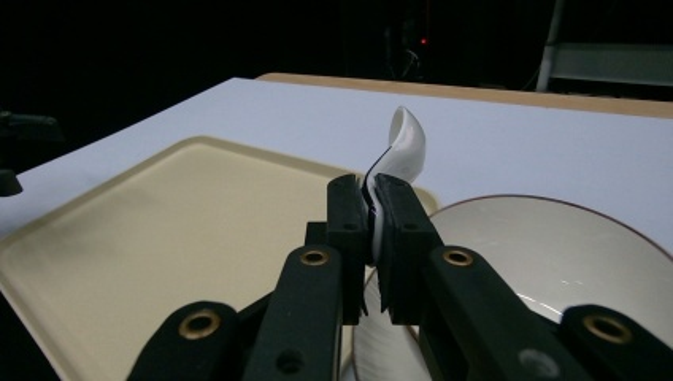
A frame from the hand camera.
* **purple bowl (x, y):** purple bowl not found
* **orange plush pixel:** orange plush not visible
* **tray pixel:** x=159, y=230
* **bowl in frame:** yes
